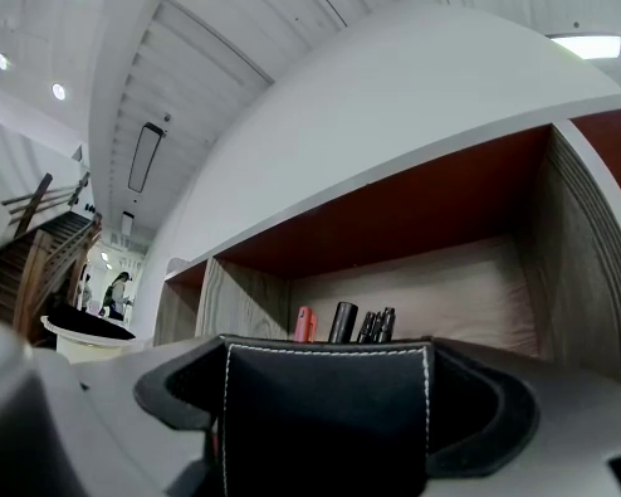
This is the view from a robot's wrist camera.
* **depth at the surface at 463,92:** 195 mm.
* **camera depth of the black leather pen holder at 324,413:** 79 mm.
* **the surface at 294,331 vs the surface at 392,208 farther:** The surface at 294,331.
